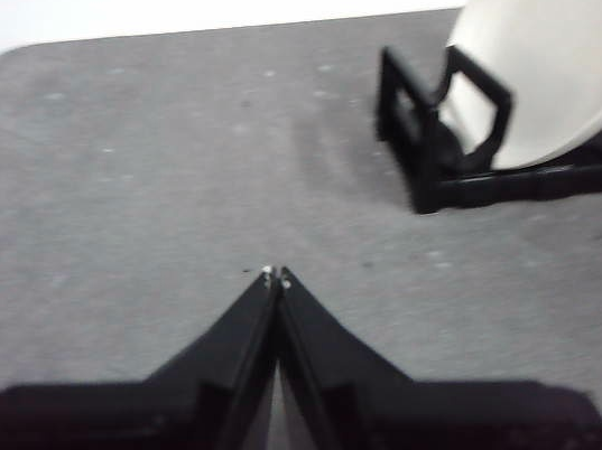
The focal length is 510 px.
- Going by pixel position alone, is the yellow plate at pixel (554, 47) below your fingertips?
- no
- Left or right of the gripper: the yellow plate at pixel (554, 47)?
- right
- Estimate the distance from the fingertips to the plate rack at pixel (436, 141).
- 21.8 cm
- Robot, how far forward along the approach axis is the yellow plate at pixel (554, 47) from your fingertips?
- 26.0 cm
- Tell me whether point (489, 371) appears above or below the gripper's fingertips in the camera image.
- below
